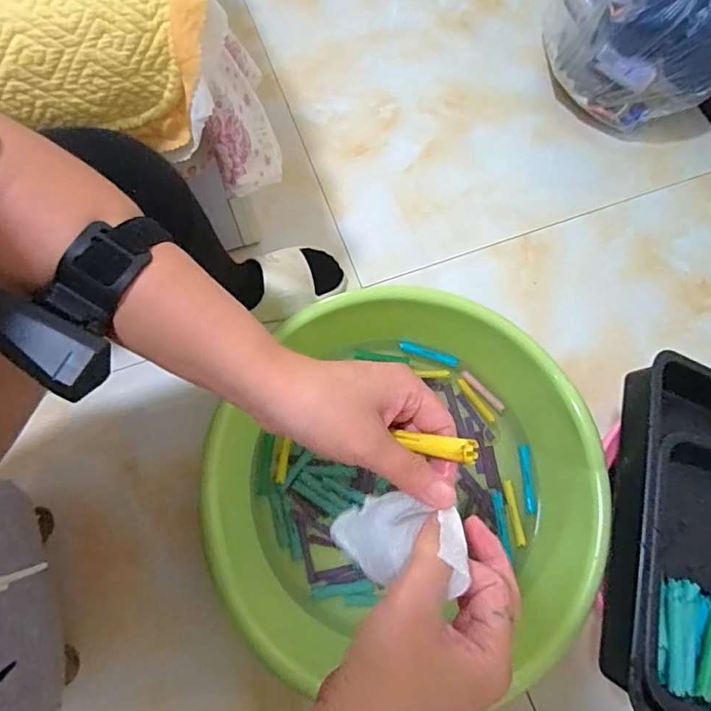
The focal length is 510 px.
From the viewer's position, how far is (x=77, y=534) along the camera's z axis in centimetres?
72.3

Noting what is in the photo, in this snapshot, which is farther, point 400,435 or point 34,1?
point 34,1

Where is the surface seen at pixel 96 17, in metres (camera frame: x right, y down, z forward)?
(-0.214, -0.278, 0.390)

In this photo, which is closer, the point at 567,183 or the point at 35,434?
the point at 35,434

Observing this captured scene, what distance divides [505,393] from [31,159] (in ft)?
1.885

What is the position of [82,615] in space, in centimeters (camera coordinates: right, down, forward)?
(-36.0, 33.8, 70.2)

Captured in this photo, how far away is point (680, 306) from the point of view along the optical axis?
841 millimetres

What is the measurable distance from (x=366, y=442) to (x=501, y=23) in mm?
1049

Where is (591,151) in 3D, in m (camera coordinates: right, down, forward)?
(0.431, -0.376, 0.908)

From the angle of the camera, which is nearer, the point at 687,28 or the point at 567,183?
the point at 687,28

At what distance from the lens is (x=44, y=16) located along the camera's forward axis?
382mm

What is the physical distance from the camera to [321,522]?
0.714m

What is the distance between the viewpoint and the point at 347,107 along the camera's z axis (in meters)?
0.913

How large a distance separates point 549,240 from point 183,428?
26.16 inches

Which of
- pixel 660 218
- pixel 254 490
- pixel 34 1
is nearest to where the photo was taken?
pixel 34 1

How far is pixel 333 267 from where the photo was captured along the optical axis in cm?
81.4

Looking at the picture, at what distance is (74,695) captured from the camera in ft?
2.186

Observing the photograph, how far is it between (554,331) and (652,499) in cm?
32.6

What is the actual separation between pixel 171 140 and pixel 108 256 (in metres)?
0.275

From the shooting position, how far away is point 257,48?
0.933 metres

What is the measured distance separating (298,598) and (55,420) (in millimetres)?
423

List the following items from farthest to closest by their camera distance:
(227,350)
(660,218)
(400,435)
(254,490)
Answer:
(660,218) → (254,490) → (400,435) → (227,350)

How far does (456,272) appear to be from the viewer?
0.840 m
